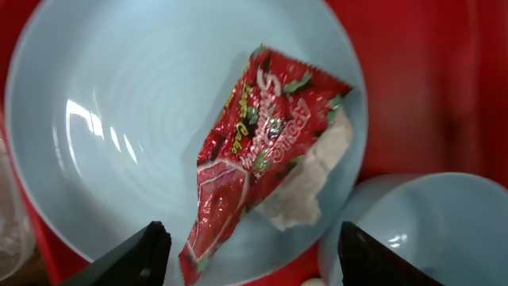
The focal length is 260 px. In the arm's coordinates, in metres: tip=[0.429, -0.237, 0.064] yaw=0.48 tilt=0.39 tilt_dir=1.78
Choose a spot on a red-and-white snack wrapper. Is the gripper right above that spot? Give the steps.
Red-and-white snack wrapper: pixel (254, 151)
Going straight down, the gripper lands at: (244, 204)
Error right in the image ≈ 0.005 m
Error up in the image ≈ 0.027 m
Image right, in the arm's axes = (cos(yaw), sin(yaw)) = (cos(0.48), sin(0.48)) = (0.887, 0.462)
Image up, in the arm's axes = (-sin(yaw), cos(yaw)) = (-0.462, 0.887)
Move = error right × image right + error up × image up = 0.005 × (0.887, 0.462) + 0.027 × (-0.462, 0.887) = (-0.008, 0.026) m
Target = tip + move = (0.429, -0.237) + (-0.008, 0.026) = (0.421, -0.211) m
Distance to move = √((-0.008)² + 0.026²) = 0.027 m
Lined up (within 0.02 m)? 0.027 ≥ 0.02, so no
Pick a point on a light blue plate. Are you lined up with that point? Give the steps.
Light blue plate: pixel (120, 104)
Going straight down, the gripper lands at: (244, 204)
Error right in the image ≈ -0.069 m
Error up in the image ≈ 0.051 m
Image right, in the arm's axes = (cos(yaw), sin(yaw)) = (cos(0.48), sin(0.48)) = (0.887, 0.462)
Image up, in the arm's axes = (-sin(yaw), cos(yaw)) = (-0.462, 0.887)
Move = error right × image right + error up × image up = -0.069 × (0.887, 0.462) + 0.051 × (-0.462, 0.887) = (-0.085, 0.013) m
Target = tip + move = (0.429, -0.237) + (-0.085, 0.013) = (0.344, -0.224) m
Distance to move = √((-0.085)² + 0.013²) = 0.086 m
Lined up (within 0.02 m)? 0.086 ≥ 0.02, so no
